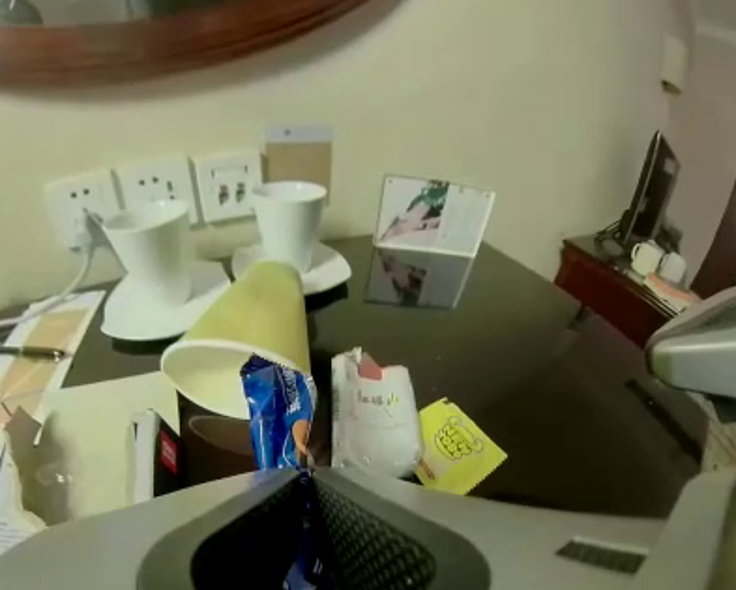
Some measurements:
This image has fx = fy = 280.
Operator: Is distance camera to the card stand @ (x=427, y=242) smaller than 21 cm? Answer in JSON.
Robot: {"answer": false}
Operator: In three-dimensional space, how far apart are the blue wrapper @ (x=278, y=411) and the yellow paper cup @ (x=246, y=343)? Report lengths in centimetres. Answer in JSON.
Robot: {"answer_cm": 4.7}
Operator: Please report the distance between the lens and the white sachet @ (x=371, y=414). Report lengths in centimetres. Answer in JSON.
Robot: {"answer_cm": 18.7}
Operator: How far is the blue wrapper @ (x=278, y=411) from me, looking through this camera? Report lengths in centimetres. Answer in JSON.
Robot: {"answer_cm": 11.8}
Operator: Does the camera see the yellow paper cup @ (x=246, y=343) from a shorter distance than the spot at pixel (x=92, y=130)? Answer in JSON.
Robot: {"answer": true}
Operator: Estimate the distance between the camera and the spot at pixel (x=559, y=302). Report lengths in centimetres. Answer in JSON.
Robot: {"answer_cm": 39.9}
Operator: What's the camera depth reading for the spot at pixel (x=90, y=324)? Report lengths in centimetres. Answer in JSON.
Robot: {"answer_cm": 20.6}
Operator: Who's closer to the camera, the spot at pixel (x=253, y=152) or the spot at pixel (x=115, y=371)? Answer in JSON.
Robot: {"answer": "spot at pixel (x=115, y=371)"}
